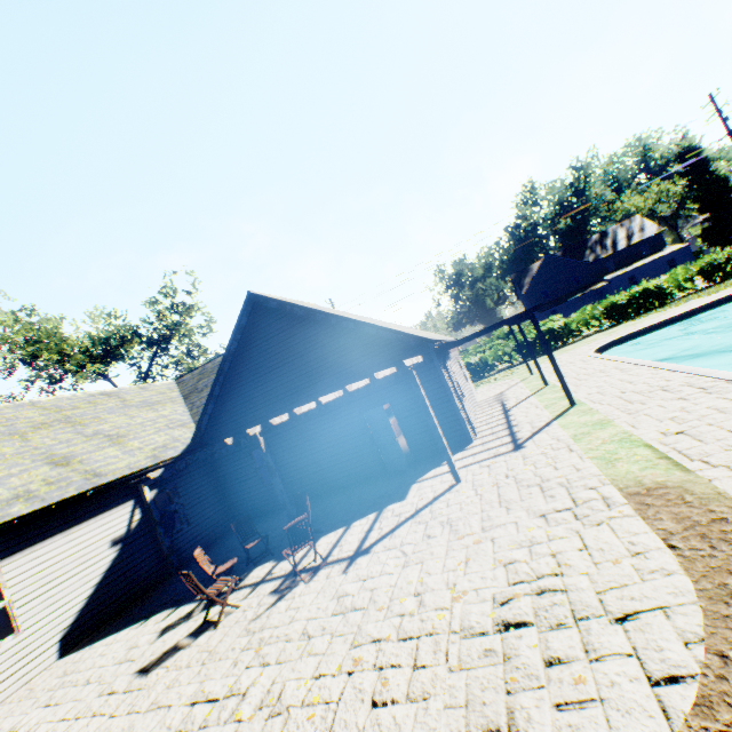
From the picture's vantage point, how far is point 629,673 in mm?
2951

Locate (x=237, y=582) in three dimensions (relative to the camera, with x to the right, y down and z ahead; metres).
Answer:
(-2.92, 4.92, 8.31)

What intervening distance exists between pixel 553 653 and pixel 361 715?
6.43 feet

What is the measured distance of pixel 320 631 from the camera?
5.27 meters

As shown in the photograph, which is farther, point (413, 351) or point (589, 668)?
point (413, 351)

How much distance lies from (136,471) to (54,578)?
3.29m

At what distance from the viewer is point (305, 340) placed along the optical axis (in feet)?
43.4

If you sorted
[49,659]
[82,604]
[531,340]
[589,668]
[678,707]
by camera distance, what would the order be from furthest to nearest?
[531,340]
[82,604]
[49,659]
[589,668]
[678,707]

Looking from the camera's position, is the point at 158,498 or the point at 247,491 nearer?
the point at 158,498

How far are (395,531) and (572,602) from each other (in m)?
4.13

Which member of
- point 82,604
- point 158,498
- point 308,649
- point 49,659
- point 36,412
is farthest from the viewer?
point 36,412

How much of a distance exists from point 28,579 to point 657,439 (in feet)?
45.6

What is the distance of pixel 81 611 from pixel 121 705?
5178 mm

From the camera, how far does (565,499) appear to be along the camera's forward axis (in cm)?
596

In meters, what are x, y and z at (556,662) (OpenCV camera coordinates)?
(1.72, 2.68, 3.30)

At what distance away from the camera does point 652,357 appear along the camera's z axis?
19.4 metres

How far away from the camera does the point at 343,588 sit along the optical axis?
6.20 metres

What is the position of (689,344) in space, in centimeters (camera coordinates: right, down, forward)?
(1664, -109, 1884)

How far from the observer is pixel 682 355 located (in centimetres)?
1897

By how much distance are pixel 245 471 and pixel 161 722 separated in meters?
9.84

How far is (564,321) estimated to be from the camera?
27531 mm

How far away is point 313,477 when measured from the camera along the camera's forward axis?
44.4 ft

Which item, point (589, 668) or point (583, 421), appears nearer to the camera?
point (589, 668)
